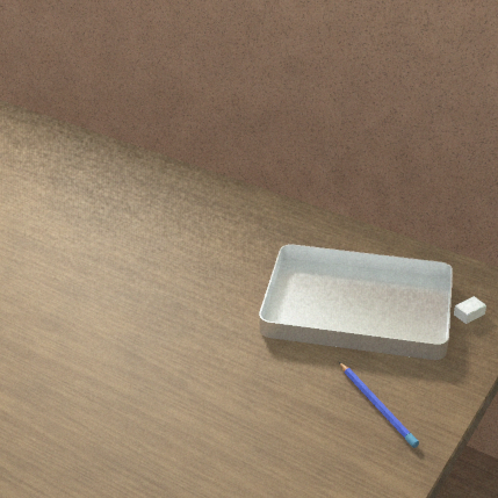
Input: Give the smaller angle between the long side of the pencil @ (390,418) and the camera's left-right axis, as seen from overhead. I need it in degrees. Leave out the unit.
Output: 61
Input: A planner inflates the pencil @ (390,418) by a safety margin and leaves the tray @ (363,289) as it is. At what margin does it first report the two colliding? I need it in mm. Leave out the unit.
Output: 30
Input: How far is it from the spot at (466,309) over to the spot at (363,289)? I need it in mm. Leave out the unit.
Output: 137
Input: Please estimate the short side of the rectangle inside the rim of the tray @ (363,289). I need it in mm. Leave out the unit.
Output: 162
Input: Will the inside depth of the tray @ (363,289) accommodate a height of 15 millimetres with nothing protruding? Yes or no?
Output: yes
